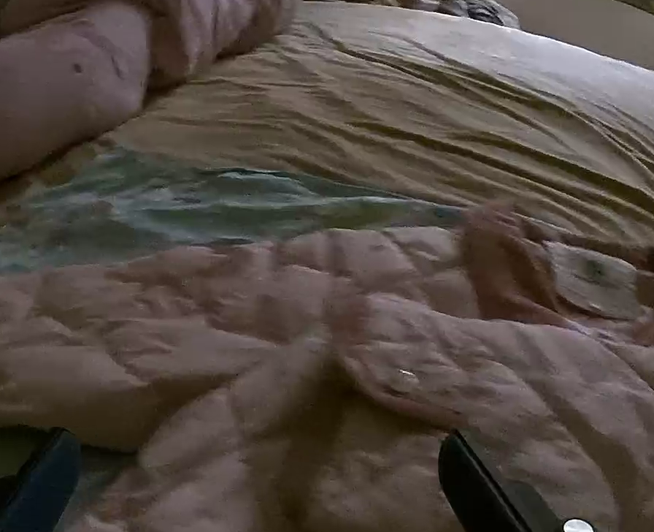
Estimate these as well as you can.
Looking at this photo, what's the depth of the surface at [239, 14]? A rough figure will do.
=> The depth is 80 centimeters.
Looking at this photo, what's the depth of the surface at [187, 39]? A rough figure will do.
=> The depth is 69 centimeters.
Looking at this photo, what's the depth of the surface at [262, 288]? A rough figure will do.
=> The depth is 31 centimeters.
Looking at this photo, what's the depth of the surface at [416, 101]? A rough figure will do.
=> The depth is 65 centimeters.
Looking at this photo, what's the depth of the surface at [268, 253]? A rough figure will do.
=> The depth is 34 centimeters.
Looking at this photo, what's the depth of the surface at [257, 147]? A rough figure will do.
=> The depth is 54 centimeters.
